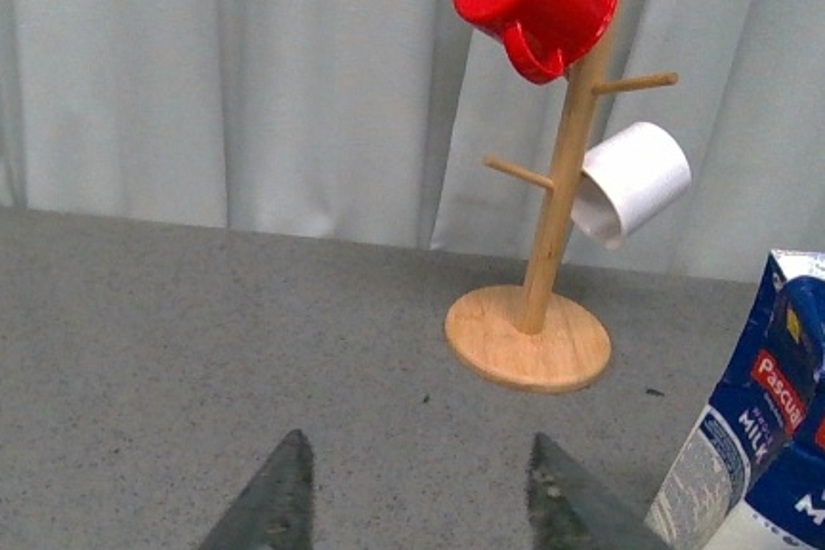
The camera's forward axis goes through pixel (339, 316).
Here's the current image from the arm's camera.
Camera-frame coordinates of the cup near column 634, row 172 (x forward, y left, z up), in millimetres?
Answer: 520, -202, 99
